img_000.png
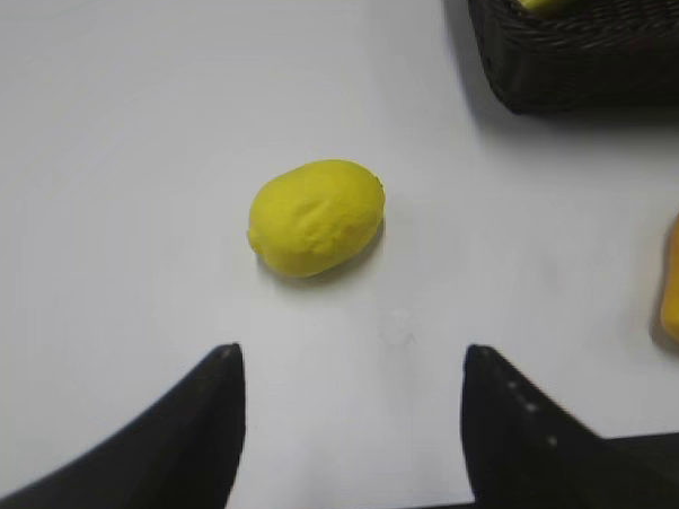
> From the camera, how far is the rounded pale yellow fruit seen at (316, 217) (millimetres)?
about 303 mm
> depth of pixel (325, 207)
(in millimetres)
about 304 mm
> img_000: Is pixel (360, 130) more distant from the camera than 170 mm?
yes
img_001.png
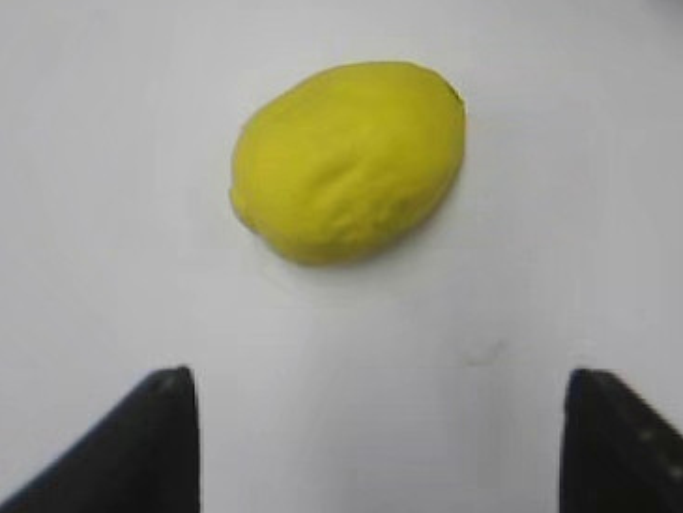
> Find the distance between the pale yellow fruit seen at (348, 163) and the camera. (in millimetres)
about 292 mm
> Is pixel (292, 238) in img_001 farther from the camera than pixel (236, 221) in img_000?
no
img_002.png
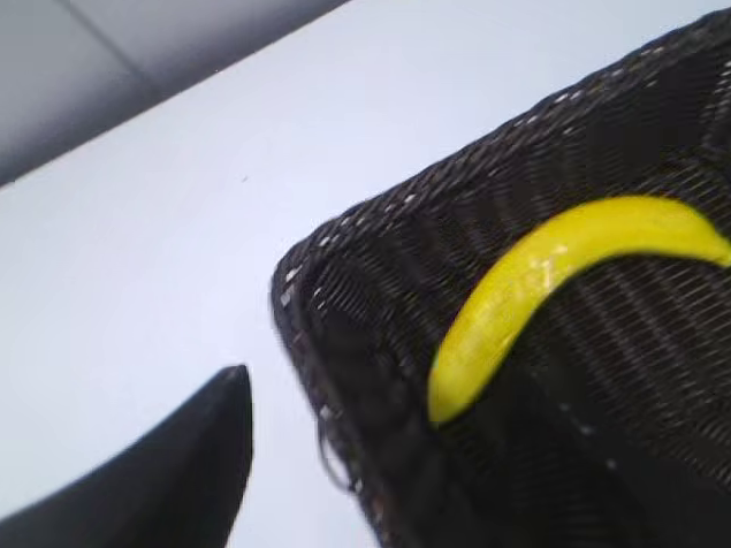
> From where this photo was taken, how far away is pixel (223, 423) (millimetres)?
about 99 mm
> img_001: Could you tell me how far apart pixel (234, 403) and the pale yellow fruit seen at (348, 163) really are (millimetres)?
about 111 mm
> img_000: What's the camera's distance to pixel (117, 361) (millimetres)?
about 331 mm
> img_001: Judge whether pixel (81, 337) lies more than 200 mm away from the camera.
yes
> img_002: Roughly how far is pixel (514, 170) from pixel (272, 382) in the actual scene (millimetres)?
about 194 mm
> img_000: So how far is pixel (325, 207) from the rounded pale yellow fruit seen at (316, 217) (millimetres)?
about 8 mm
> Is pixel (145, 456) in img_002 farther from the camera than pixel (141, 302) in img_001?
no
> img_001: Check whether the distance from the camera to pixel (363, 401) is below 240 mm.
no
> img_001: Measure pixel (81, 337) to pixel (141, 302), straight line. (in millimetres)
about 26 mm
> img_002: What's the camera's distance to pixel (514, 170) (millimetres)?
about 312 mm
